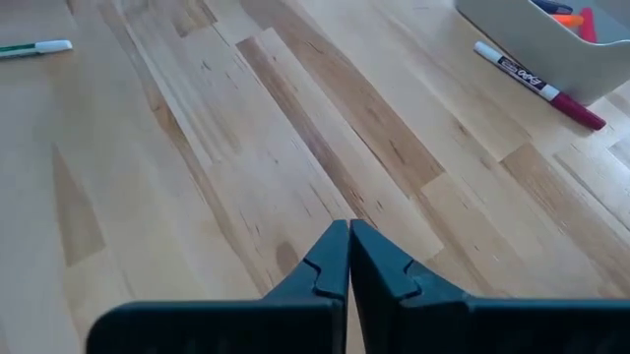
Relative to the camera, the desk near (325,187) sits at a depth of 27.2 cm.
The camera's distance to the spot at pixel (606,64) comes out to 25.0 cm.
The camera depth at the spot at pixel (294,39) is 33.5 cm.
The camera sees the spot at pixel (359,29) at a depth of 33.9 cm.
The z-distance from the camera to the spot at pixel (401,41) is 33.3 cm.
